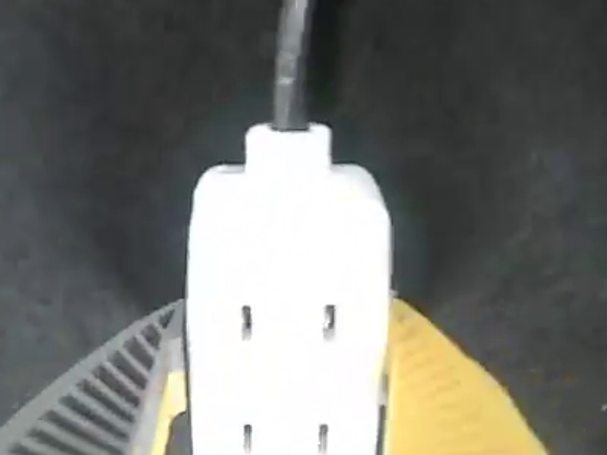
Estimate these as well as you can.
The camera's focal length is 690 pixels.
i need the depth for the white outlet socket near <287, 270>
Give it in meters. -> About 0.106 m
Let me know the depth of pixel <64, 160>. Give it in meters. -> About 0.111 m
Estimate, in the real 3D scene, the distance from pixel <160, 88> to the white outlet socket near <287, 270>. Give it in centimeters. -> About 3.5 cm
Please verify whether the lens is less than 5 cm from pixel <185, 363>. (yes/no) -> No
